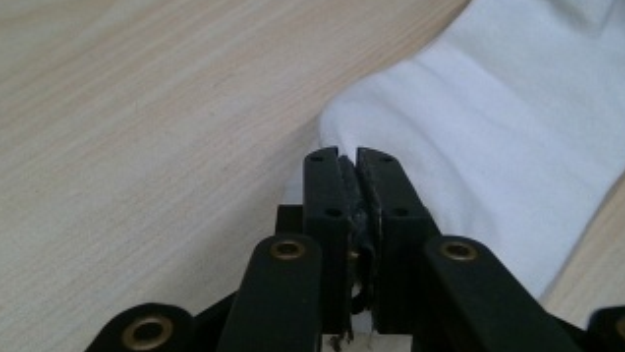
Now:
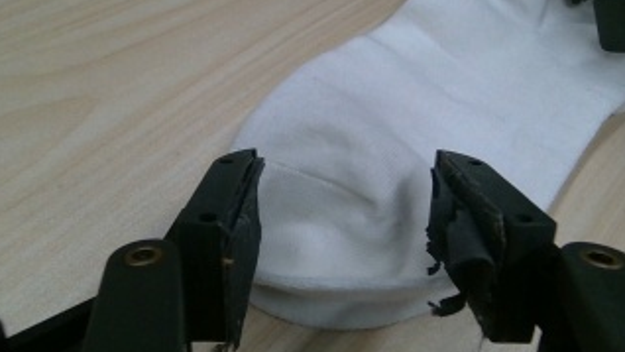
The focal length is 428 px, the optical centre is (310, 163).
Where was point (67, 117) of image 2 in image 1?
[93, 9]
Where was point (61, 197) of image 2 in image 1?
[91, 64]
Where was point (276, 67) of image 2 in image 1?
out of view
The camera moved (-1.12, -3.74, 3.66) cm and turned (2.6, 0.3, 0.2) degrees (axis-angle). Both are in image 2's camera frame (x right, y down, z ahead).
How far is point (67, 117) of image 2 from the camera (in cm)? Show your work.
In image 1: (93, 9)
Lens distortion: small
With the camera's turn undone = (93, 9) rotated by (-2.6, -0.3, -0.2) degrees = (93, 31)
Parallax in y = 31 − 117 = -86 px
Pixels from centre = 31 − 163 = -132 px
Depth = (focal length × move down − pixels from centre × move ahead) ÷ parallax = (428 × (-3.74) − (-132) × 3.66) ÷ (-86) = (-1600.72 − (-483.12)) ÷ (-86) = -1117.6 ÷ (-86) = 13.0 cm
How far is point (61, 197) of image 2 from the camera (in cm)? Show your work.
In image 1: (91, 64)
Lens distortion: small
With the camera's turn undone = (91, 64) rotated by (-2.6, -0.3, -0.2) degrees = (90, 85)
Parallax in y = 85 − 197 = -112 px
Pixels from centre = 85 − 163 = -78 px
Depth = (focal length × move down − pixels from centre × move ahead) ÷ parallax = (428 × (-3.74) − (-78) × 3.66) ÷ (-112) = (-1600.72 − (-285.48)) ÷ (-112) = -1315.24 ÷ (-112) = 11.7 cm
